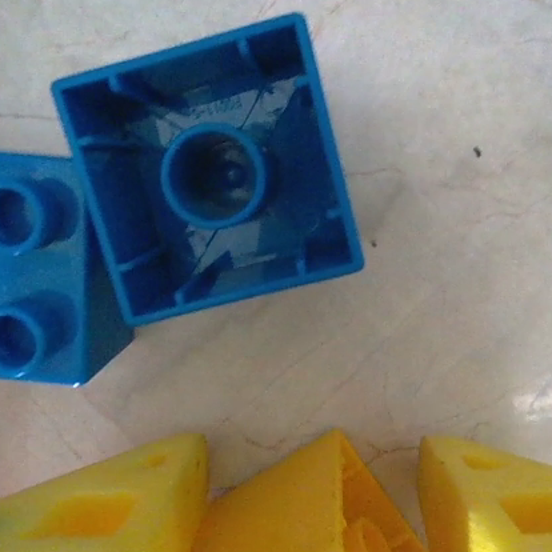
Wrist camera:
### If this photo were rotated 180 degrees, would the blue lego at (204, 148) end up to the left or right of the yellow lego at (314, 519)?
right

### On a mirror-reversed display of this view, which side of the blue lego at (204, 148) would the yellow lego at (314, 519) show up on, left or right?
left

